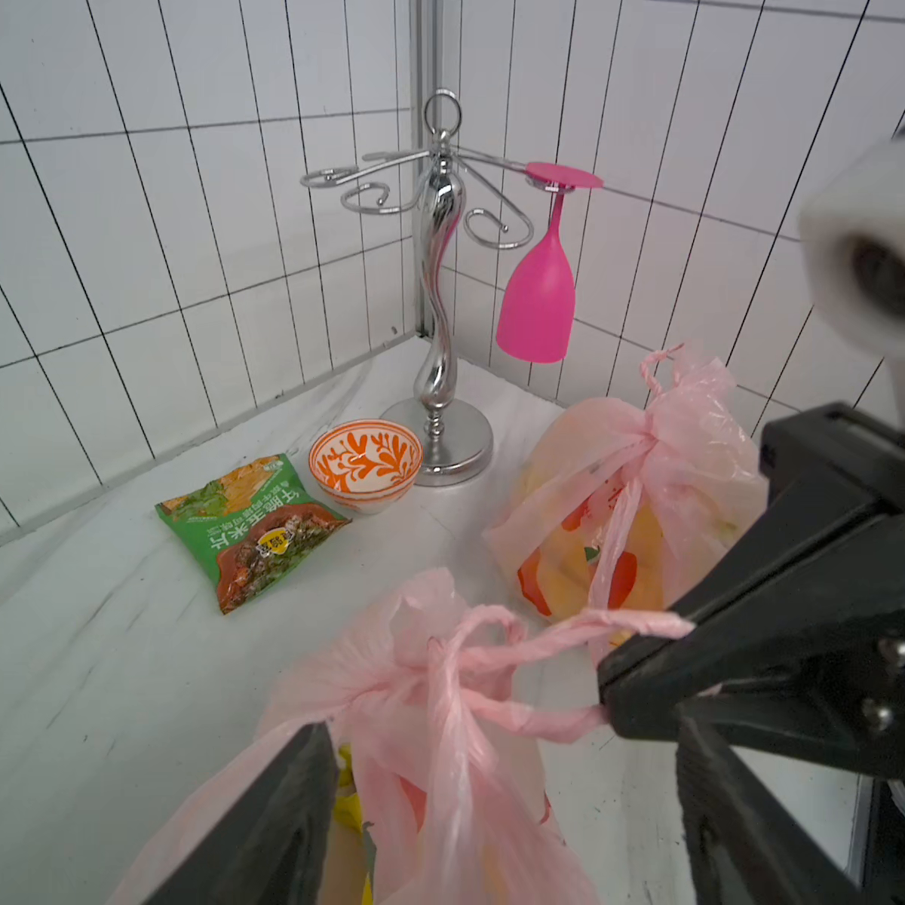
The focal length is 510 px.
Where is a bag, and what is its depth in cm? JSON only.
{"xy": [640, 492], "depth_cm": 36.6}
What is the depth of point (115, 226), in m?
0.486
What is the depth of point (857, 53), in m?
0.439
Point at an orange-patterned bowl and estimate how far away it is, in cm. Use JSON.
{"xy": [364, 460], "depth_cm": 56.0}
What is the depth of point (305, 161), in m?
0.599
